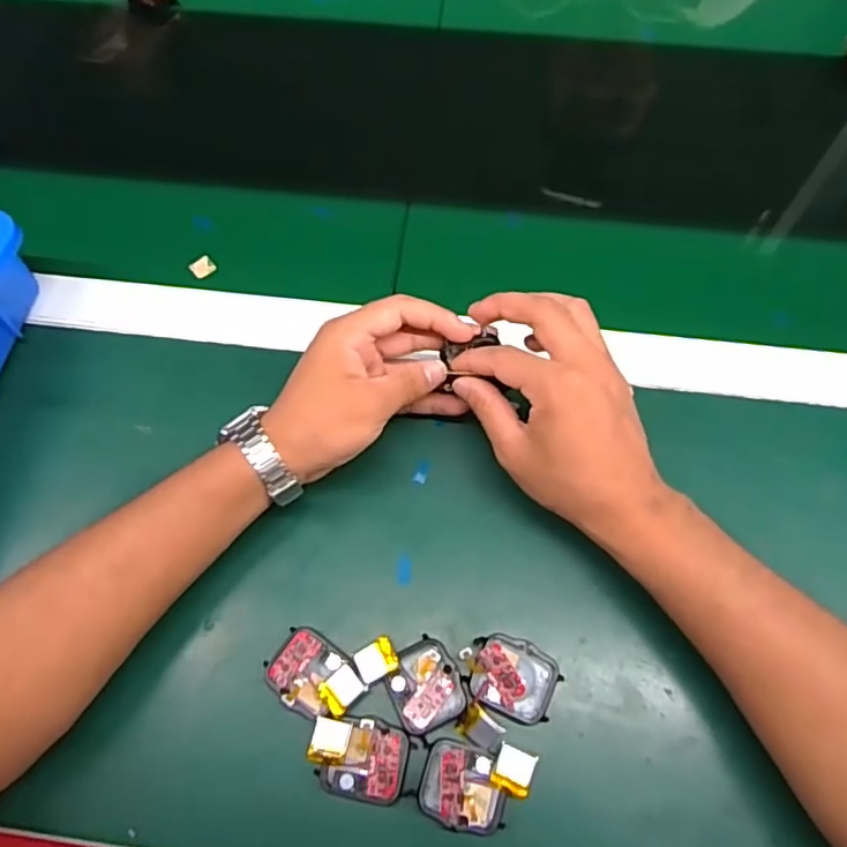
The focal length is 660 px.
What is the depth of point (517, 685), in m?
0.35
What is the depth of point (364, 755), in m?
0.34
